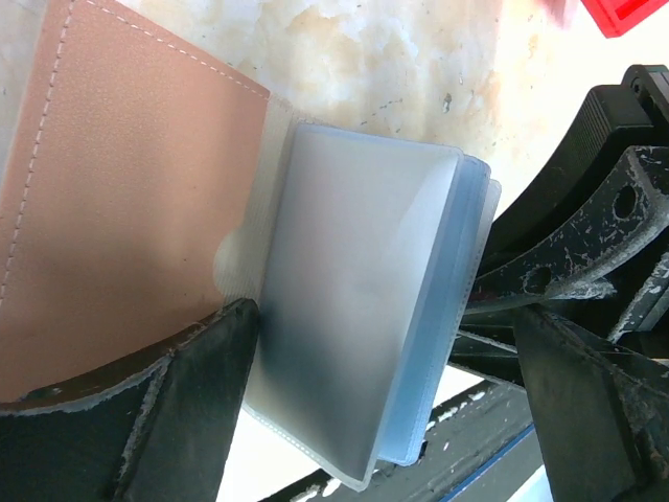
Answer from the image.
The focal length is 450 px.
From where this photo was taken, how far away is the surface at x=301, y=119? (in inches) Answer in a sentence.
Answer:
The z-distance from the camera to the surface at x=301, y=119 is 6.1 in.
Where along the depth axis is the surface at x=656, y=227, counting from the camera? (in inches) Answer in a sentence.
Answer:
The z-distance from the camera to the surface at x=656, y=227 is 3.4 in.
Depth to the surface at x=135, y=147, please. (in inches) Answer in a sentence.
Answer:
Along the camera's viewing axis, the surface at x=135, y=147 is 4.5 in out.
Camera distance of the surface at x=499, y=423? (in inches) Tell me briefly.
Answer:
The surface at x=499, y=423 sits 12.5 in from the camera.
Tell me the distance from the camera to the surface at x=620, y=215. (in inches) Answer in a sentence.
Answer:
The distance between the lens and the surface at x=620, y=215 is 3.9 in.
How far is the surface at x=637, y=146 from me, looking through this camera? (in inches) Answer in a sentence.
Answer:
From where the picture was taken, the surface at x=637, y=146 is about 3.8 in away.
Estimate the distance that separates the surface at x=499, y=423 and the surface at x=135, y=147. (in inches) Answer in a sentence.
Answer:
The 3D distance between the surface at x=499, y=423 and the surface at x=135, y=147 comes to 11.9 in.
